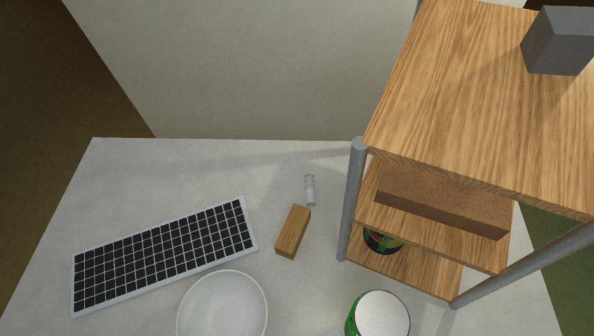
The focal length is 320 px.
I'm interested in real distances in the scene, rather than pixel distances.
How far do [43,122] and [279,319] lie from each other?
2337mm

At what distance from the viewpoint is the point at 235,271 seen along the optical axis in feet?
1.87

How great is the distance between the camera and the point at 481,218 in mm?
418

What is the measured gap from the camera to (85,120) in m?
2.13

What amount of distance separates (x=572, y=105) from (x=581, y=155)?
65 mm

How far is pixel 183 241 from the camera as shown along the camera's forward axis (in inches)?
25.57

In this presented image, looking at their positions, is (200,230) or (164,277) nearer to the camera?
(164,277)

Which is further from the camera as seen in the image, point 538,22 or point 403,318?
point 403,318

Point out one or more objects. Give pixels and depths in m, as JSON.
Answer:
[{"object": "block", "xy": [293, 232], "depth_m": 0.622}, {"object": "battery", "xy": [309, 190], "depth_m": 0.690}, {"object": "keyboard", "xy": [160, 256], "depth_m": 0.635}, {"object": "cube", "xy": [560, 40], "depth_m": 0.322}]

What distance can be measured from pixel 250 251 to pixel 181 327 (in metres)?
0.17

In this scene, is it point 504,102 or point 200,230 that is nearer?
point 504,102

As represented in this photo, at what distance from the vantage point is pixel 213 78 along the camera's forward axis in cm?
91.2

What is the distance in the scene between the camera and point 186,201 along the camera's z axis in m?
0.72

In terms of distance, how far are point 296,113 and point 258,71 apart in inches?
7.41

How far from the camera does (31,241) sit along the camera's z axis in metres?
1.68

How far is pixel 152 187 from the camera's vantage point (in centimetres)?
74.2

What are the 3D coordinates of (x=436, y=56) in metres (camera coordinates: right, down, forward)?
(0.164, -0.131, 0.382)

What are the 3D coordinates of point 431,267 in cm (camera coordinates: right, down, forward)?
(24.6, 18.2, 59.7)
